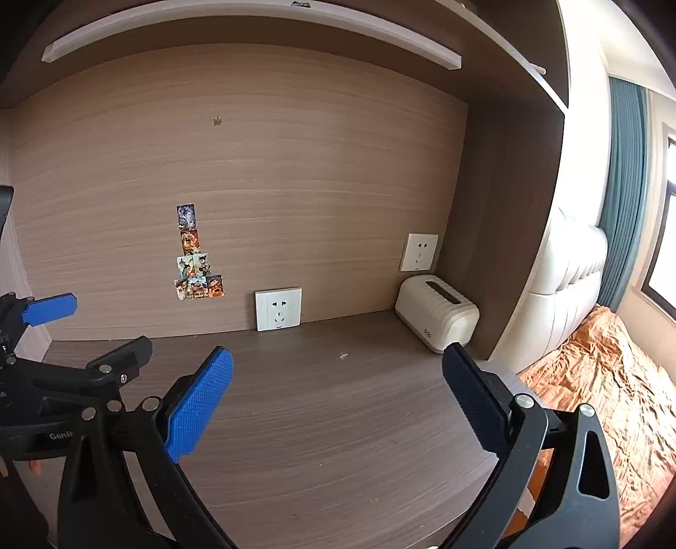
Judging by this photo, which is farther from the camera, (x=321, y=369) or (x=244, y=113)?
(x=321, y=369)

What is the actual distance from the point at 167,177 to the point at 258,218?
6.35 inches

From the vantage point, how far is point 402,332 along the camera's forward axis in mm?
520

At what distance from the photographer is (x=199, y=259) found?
375mm

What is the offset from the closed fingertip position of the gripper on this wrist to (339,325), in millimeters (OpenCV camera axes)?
(5, 62, 393)

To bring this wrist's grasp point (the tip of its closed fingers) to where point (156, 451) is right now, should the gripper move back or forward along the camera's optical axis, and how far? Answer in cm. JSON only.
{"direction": "back", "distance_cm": 8.5}

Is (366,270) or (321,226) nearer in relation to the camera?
(321,226)

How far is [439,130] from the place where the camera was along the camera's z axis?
420mm

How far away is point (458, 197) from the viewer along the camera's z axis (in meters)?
0.500

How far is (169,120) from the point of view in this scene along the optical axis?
25.7 cm

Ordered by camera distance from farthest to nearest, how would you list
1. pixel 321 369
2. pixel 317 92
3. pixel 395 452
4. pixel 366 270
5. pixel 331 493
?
pixel 366 270 > pixel 321 369 > pixel 317 92 > pixel 395 452 > pixel 331 493

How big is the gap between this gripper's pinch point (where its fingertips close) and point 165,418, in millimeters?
90

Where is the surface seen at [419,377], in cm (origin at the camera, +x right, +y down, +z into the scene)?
(14.3, 17.5, 41.2)

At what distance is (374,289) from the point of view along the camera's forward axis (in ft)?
1.783

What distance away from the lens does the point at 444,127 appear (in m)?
0.421

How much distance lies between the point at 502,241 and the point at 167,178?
573 millimetres

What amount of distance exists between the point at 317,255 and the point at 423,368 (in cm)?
28.2

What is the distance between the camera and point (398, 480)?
24.2 centimetres

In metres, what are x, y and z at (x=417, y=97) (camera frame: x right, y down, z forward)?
(0.147, -0.328, 0.372)

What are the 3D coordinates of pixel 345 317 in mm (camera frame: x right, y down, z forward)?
(19, 87, 551)

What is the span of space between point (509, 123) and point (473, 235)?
248mm

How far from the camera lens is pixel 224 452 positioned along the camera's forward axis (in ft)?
0.819

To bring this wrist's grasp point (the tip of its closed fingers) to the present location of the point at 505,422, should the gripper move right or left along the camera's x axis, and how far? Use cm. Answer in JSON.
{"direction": "right", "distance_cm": 5.1}

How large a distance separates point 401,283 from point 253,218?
0.345 meters

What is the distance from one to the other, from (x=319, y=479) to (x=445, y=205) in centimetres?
54.6

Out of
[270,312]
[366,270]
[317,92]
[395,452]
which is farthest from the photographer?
[366,270]

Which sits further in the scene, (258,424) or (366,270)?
(366,270)
